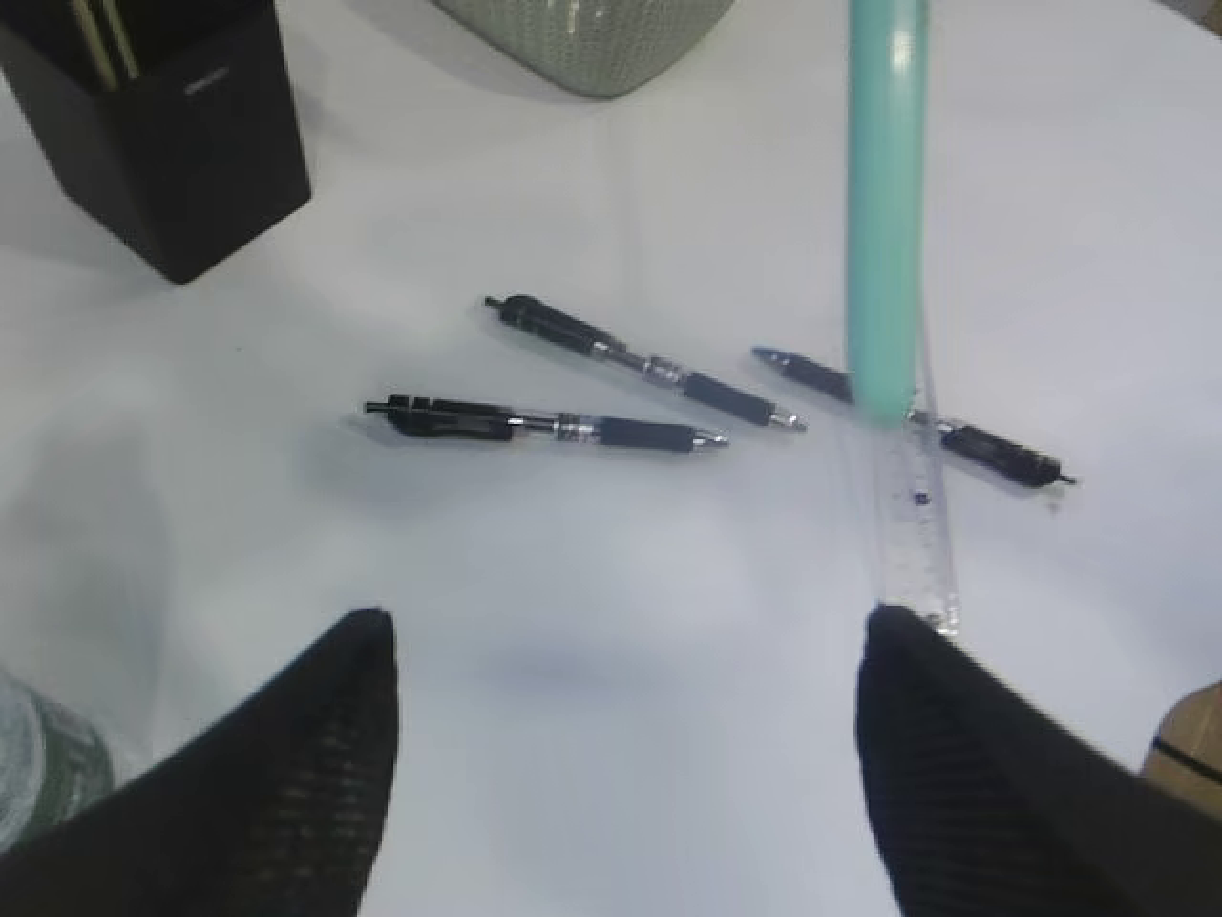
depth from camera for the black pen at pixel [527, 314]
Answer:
~398 mm
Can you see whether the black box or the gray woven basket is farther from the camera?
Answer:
The gray woven basket
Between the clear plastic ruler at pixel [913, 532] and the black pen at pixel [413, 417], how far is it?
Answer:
~206 mm
